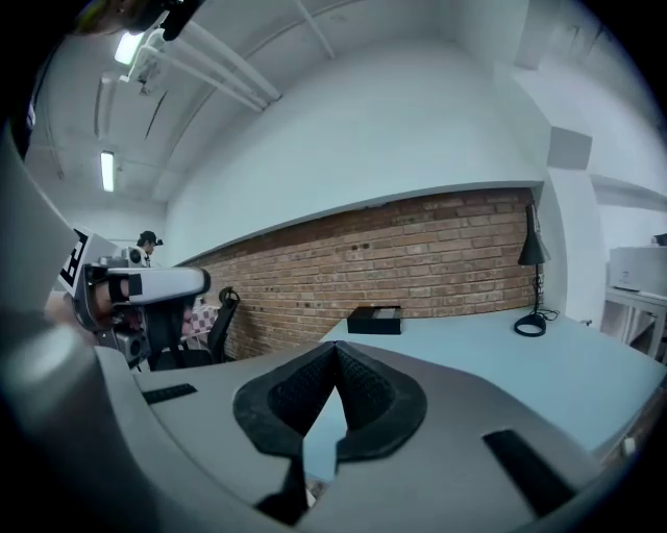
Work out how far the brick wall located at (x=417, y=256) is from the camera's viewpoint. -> approx. 0.805 metres
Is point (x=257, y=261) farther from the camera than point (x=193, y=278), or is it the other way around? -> point (x=257, y=261)
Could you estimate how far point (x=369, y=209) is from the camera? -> approx. 0.908 metres
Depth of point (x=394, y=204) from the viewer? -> approx. 0.848 metres
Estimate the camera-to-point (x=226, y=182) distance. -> approx. 1.324 metres
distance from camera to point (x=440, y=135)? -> approx. 0.600 metres
